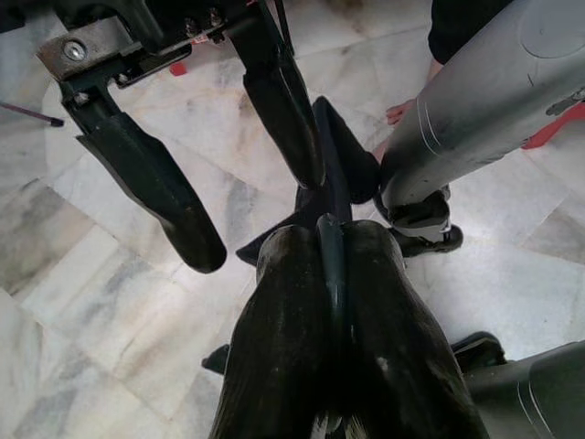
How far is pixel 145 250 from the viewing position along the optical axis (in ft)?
3.312

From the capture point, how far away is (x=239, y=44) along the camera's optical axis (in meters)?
0.157

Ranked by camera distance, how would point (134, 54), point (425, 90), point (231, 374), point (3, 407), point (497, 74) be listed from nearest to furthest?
1. point (231, 374)
2. point (134, 54)
3. point (497, 74)
4. point (425, 90)
5. point (3, 407)

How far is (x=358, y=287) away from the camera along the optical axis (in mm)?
66

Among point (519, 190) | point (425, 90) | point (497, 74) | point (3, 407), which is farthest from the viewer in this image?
point (3, 407)

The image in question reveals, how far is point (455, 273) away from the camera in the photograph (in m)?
0.813

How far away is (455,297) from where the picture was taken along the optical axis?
799 millimetres

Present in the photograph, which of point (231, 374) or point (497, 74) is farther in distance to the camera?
point (497, 74)

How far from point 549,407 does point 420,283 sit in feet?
1.846

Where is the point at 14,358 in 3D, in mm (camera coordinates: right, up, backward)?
(-782, -393, -1018)

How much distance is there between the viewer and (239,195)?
99.8cm

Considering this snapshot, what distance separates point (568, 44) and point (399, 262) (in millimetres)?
228

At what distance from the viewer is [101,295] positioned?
100.4cm

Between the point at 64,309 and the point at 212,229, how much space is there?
3.585ft

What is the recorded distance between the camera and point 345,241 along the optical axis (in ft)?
0.261

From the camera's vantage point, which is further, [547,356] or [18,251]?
[18,251]

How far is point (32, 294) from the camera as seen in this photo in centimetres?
105.7

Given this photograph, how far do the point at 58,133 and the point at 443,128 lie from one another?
127.0cm

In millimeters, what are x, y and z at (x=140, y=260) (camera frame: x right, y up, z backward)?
(-425, -117, -1005)

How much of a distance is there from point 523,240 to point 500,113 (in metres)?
0.642

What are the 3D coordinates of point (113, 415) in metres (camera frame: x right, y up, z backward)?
(-0.453, -0.493, -0.910)

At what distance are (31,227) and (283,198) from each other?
0.797m

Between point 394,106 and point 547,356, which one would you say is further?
point 394,106
